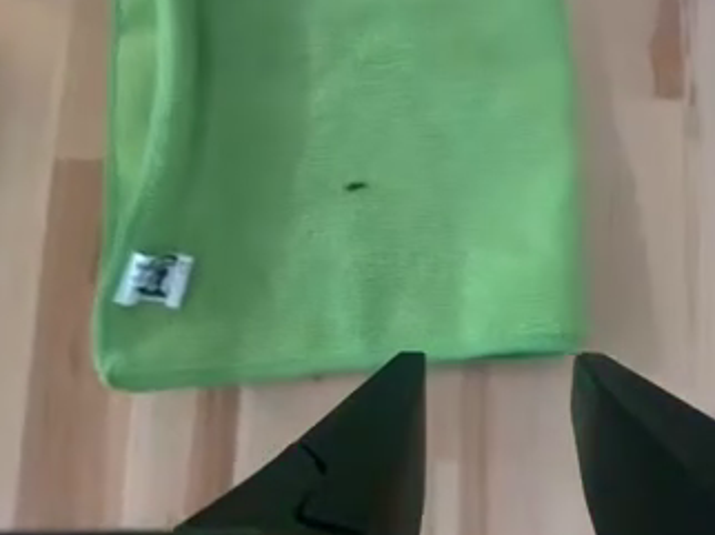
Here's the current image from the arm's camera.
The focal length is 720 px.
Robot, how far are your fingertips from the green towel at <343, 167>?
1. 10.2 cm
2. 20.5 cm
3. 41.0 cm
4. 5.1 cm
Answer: 2.
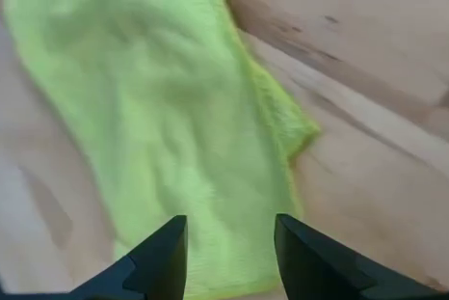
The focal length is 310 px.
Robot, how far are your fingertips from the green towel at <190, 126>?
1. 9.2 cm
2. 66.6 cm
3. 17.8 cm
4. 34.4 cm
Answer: 1.
